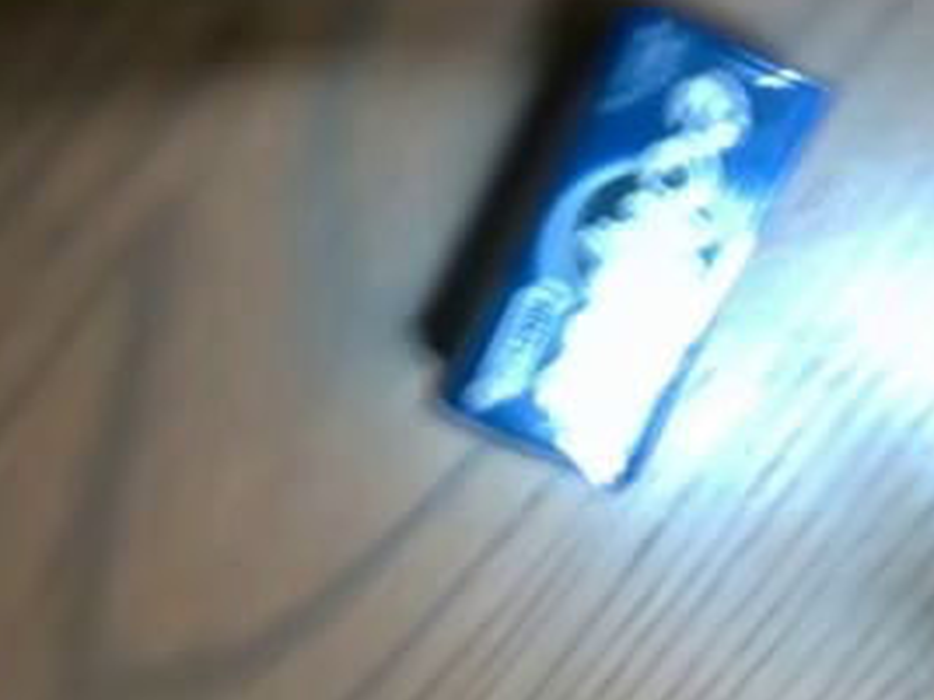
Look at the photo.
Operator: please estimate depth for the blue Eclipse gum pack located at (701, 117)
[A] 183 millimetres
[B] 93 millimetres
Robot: A
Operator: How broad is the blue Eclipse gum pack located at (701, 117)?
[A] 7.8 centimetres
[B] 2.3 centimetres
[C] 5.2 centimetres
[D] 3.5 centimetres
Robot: D
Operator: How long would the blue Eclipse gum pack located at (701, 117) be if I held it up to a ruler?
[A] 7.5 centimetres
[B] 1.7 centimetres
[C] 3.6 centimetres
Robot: A
